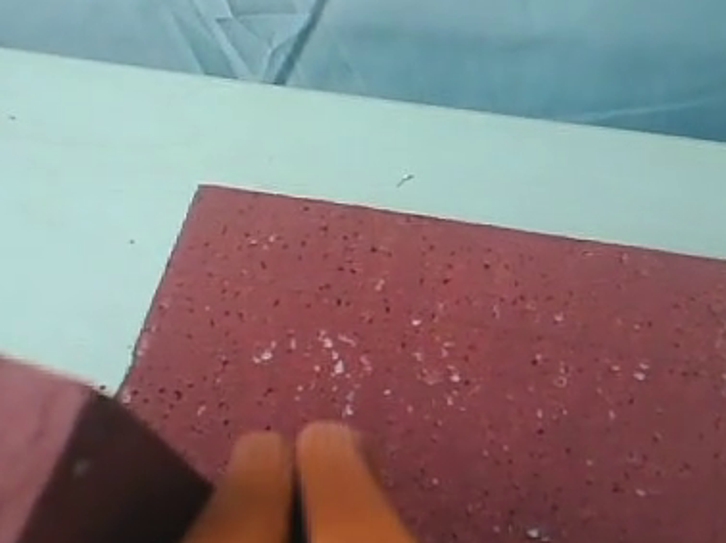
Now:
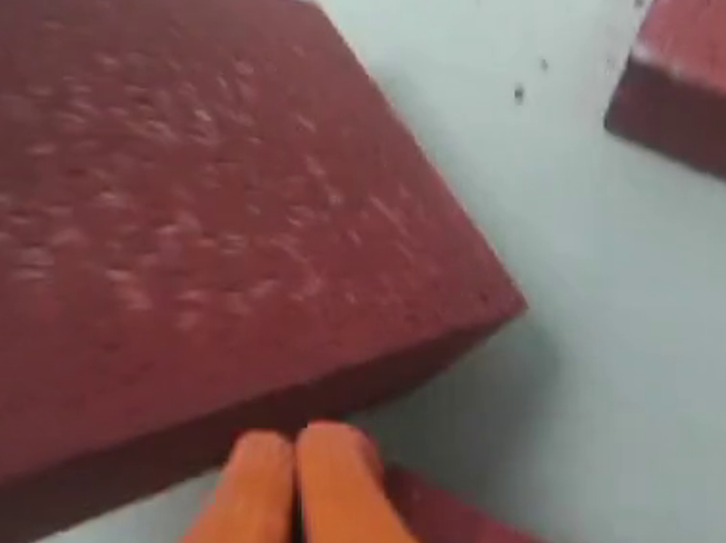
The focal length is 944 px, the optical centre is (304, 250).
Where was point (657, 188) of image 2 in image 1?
out of view
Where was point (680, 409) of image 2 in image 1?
out of view
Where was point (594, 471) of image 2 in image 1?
out of view
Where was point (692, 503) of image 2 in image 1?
out of view
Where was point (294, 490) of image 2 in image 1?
on the gripper
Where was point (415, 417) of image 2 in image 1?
out of view
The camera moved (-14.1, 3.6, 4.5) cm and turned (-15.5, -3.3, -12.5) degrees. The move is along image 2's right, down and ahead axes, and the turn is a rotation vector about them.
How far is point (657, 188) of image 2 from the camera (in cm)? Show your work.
In image 1: out of view, so can't triangulate
Estimated depth: about 28.2 cm
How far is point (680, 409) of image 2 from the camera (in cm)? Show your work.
In image 1: out of view, so can't triangulate
Estimated depth: about 26.3 cm
